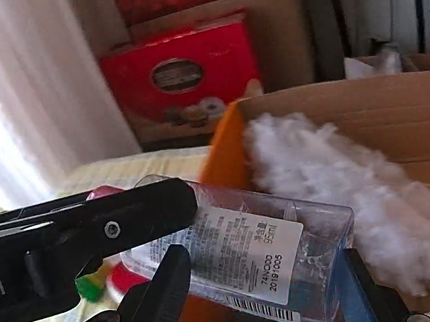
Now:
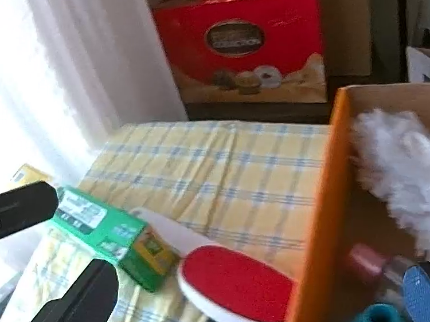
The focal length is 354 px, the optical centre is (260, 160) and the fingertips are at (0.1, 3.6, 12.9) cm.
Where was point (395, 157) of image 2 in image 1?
[278, 152]
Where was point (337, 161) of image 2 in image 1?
[226, 164]
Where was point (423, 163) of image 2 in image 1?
[306, 153]
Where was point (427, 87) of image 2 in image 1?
[318, 88]
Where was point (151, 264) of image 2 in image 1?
[91, 280]
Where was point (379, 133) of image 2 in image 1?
[265, 135]
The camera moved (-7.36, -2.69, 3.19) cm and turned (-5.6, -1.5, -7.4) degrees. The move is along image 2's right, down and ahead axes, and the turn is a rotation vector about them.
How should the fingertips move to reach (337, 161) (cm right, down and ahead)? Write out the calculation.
Match in image 1: (226, 164)
Lens distortion: small
With the camera's turn undone = (226, 164) rotated by (5.6, 1.5, 7.4) degrees = (237, 126)
Parallax in x = 237 - 337 = -100 px
Pixels from centre = 237 - 260 = -23 px
Depth = (focal length · move right - pixels from centre · move ahead) / parallax = (354 · (-7.36) - (-23) · 3.19) / (-100) = (-2605.44 - (-73.37)) / (-100) = -2532.07 / (-100) = 25.3 cm
Right of the camera = (x - centre x) · depth / focal length = (337 - 260) · 25.3 / 354 = 5.5 cm
Down from the camera = (y - centre y) · depth / focal length = (161 - 160) · 25.3 / 354 = 0.1 cm
Offset = (right, down, depth) - fingertips = (5.5, 0.1, 25.3) - (0.1, 3.6, 12.9) = (5.4, -3.5, 12.4) cm
Between the fingers? no
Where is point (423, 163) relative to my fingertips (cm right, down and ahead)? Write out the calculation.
Match in image 1: (306, 153)
Lens distortion: too large to triangulate
Depth ≈ 22.9 cm
Right of the camera ≈ 11.5 cm
Down from the camera ≈ 0.2 cm
Offset = (right, down, depth) - fingertips = (11.5, 0.2, 22.9) - (0.1, 3.6, 12.9) = (11.4, -3.4, 10.0) cm
Between the fingers? no
